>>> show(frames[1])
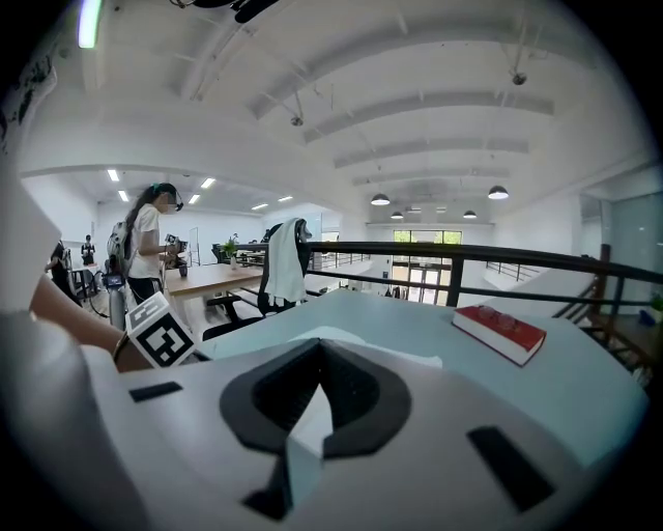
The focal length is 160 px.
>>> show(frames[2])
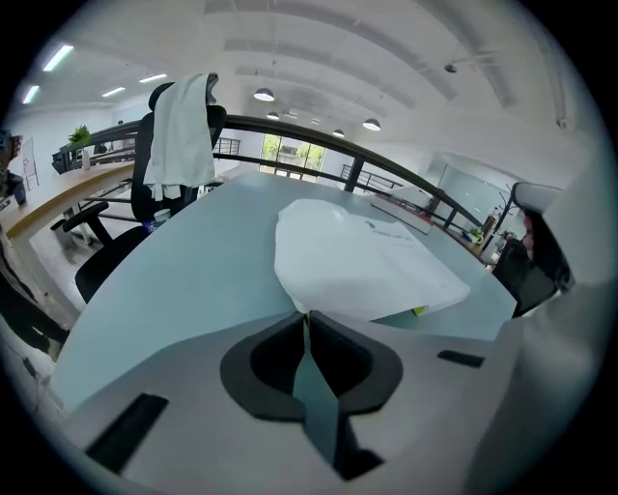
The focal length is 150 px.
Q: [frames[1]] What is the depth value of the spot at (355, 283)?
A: 6.71 m
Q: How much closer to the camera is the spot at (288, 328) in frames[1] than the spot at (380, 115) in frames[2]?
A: 3.56 m
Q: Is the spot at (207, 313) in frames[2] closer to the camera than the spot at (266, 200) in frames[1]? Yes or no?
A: Yes
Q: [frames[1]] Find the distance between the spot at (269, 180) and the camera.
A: 2.90 m
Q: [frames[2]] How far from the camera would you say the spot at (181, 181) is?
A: 0.43 m
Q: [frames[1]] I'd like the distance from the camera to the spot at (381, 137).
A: 3.11 m
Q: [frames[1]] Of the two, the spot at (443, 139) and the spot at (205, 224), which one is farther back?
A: The spot at (205, 224)
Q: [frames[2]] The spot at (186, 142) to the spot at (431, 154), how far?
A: 4.94 m
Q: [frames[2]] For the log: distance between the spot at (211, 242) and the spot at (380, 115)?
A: 6.77 m
